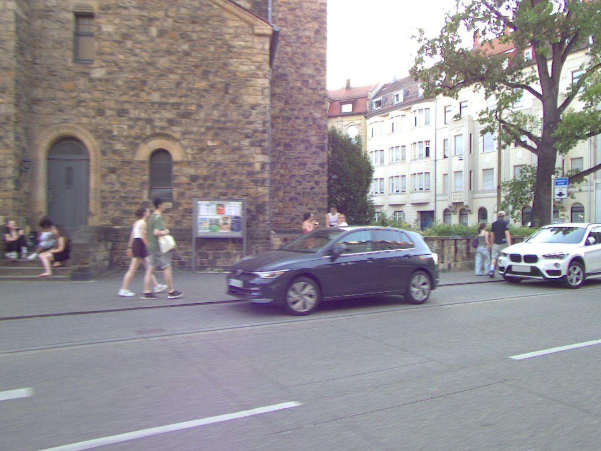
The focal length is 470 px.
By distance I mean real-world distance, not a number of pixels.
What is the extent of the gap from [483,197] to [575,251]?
3790 centimetres

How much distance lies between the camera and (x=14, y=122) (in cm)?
1208

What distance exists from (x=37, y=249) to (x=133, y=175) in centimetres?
314

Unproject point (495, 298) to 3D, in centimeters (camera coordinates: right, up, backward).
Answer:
(391, -141, -969)

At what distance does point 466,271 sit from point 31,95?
13238 mm

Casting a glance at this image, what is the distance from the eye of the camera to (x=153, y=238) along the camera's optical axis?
8.67 metres

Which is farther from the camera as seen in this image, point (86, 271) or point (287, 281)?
point (86, 271)

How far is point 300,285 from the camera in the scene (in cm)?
783

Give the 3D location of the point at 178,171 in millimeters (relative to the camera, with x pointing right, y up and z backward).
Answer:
(-3484, 1467, -13312)

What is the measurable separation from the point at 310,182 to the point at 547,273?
26.8 feet

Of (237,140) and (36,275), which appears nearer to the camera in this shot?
(36,275)

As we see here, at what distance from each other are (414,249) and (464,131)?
43508mm

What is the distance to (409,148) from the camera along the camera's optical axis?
56.0 m

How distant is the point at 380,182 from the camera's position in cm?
6068

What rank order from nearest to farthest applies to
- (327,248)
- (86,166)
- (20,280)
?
(327,248) < (20,280) < (86,166)

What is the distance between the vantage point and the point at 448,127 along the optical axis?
50752 mm

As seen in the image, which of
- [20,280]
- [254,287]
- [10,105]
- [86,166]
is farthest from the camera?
[86,166]

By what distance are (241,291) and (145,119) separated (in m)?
7.23

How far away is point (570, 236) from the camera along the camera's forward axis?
12.6 meters

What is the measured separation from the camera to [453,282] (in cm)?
1214

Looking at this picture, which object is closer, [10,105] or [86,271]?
[86,271]

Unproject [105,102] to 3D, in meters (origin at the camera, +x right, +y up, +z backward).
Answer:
(-5.47, 3.31, -13.05)

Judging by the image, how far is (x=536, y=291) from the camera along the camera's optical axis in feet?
34.8
